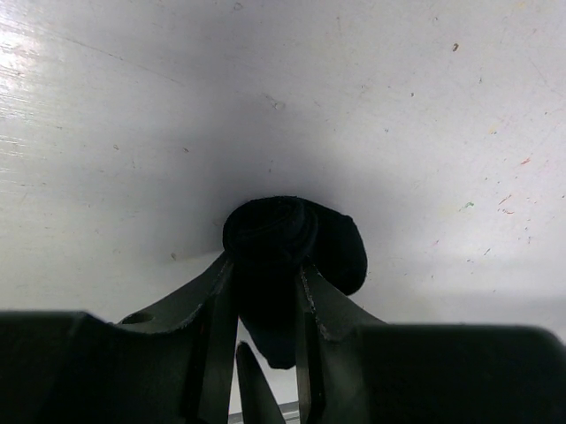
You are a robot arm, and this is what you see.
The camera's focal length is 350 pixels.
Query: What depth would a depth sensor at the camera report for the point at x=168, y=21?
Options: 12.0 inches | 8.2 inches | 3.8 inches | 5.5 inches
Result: 3.8 inches
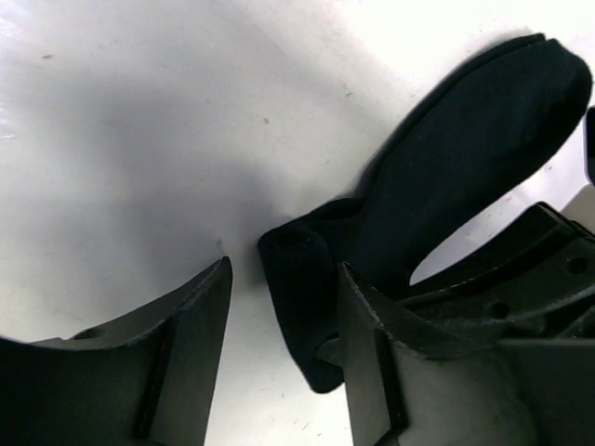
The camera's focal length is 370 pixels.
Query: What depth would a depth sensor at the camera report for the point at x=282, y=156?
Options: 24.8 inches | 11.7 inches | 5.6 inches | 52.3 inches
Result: 5.6 inches
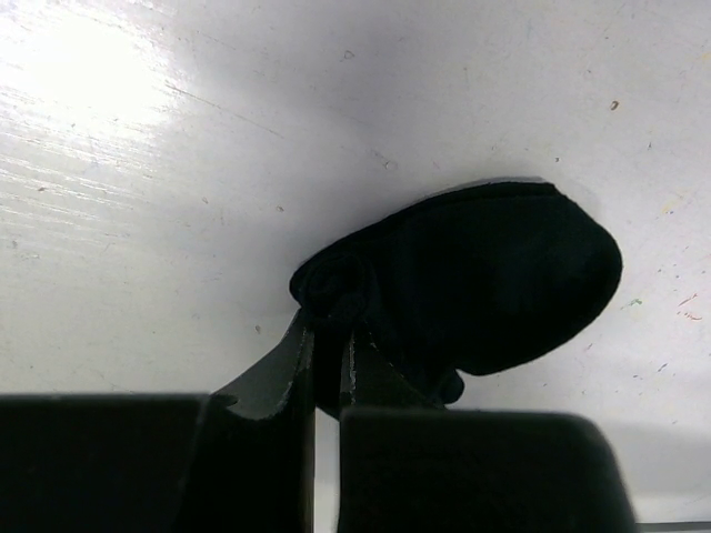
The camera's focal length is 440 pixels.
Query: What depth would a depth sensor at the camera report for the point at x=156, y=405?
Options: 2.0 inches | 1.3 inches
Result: 1.3 inches
